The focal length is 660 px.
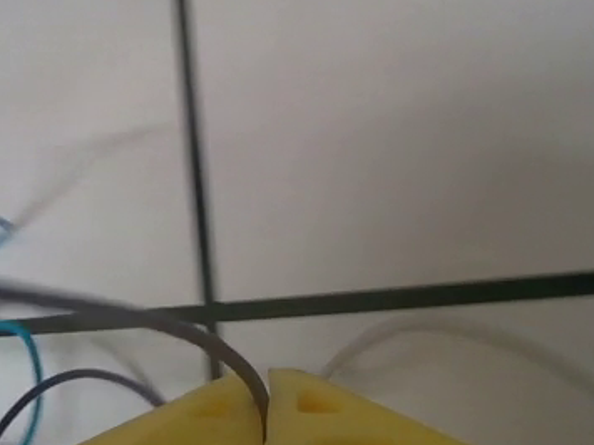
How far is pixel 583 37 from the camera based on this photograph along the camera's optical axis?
0.110 meters

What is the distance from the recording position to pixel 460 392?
0.117m

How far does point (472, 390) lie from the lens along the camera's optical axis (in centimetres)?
11.6

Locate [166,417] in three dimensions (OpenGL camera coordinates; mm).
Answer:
(-15, -23, -78)

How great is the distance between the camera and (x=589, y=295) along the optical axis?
0.110 metres

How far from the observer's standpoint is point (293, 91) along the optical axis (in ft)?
0.423

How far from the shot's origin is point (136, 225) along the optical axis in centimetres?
14.2

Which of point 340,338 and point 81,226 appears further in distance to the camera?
point 81,226

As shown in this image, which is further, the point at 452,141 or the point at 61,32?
the point at 61,32

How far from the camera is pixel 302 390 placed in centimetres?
8.5

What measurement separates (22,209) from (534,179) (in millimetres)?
113

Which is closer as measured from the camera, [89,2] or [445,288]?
[445,288]

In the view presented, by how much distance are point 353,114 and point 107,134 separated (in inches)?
2.25

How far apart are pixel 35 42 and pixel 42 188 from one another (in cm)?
3.6

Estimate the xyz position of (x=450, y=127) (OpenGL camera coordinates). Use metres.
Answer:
(0.027, 0.017, -0.118)

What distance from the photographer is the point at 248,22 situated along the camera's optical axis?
133 mm

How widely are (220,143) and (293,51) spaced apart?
24mm
